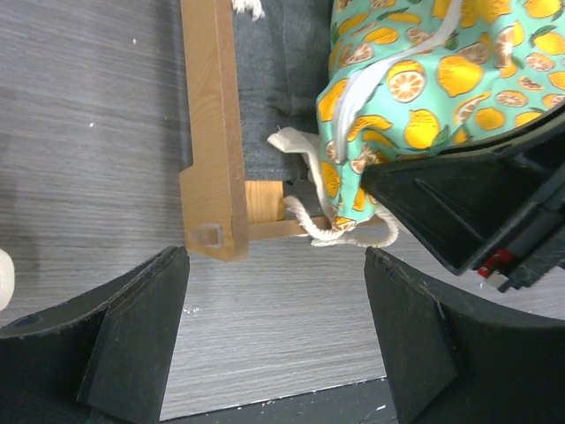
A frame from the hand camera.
### Camera distance of point column 455, row 317?
73 millimetres

### From the camera, how far is point column 212, row 73?
186 millimetres

### What's the camera's distance to point column 142, row 332?
99 millimetres

### Could you work out the distance between point column 183, row 196 and point column 455, row 317?
222 millimetres

### In this picture, how far from the camera is point column 254, row 322?
301 millimetres

### Point column 397, row 310 — depth?
108 millimetres

